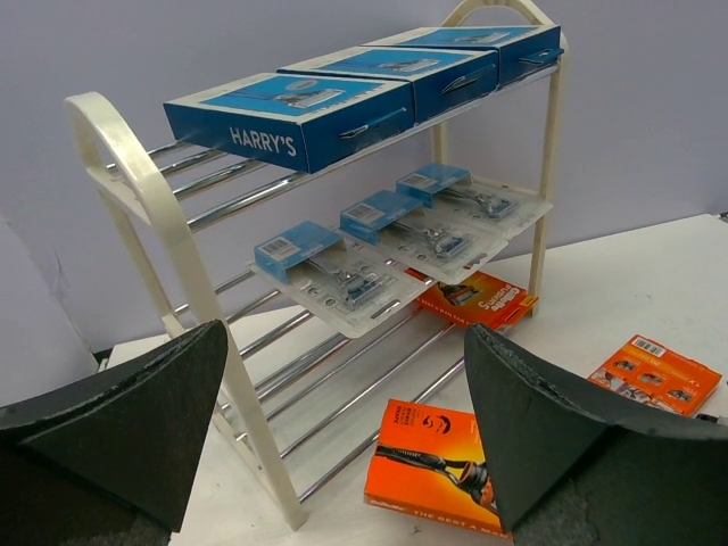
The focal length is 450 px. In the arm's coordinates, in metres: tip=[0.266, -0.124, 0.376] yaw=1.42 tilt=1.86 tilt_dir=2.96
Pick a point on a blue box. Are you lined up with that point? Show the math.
Blue box: at (294, 122)
Spot straight below the gripper: below the image
Offset right in the image: about -0.038 m
Offset up in the image: about 0.171 m
Image right, in the arm's axes = (cos(yaw), sin(yaw)) = (cos(1.42), sin(1.42)) = (0.150, 0.989)
Image up, in the arm's axes = (-sin(yaw), cos(yaw)) = (-0.989, 0.150)
Move = offset right * image right + offset up * image up = -0.038 * (0.150, 0.989) + 0.171 * (-0.989, 0.150) = (-0.175, -0.012) m
New position = tip + move = (0.266, -0.124) + (-0.175, -0.012) = (0.091, -0.136) m
Length of the move = sqrt((-0.175)^2 + (-0.012)^2) = 0.175 m
Lined up (within 0.02 m)? 0.175 >= 0.02, so no
